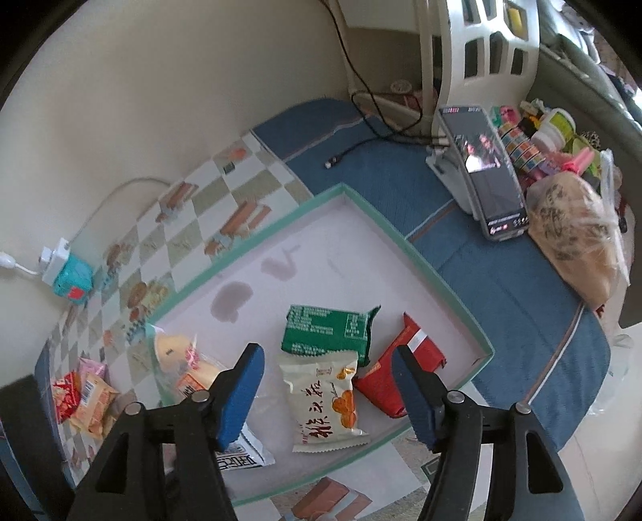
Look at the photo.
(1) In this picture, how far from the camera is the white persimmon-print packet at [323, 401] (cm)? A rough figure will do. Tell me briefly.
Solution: The z-distance from the camera to the white persimmon-print packet at [323, 401] is 18 cm.
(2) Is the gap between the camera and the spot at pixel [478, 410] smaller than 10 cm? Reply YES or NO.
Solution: YES
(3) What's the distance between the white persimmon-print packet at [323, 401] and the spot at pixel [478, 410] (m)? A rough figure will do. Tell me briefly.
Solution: The white persimmon-print packet at [323, 401] and the spot at pixel [478, 410] are 0.14 m apart.
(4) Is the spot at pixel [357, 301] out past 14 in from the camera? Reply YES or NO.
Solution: NO
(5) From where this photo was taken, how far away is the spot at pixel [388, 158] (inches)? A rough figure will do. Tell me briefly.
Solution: The estimated depth of the spot at pixel [388, 158] from the camera is 12 in.
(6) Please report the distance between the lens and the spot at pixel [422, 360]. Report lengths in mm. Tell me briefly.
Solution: The spot at pixel [422, 360] sits 173 mm from the camera.
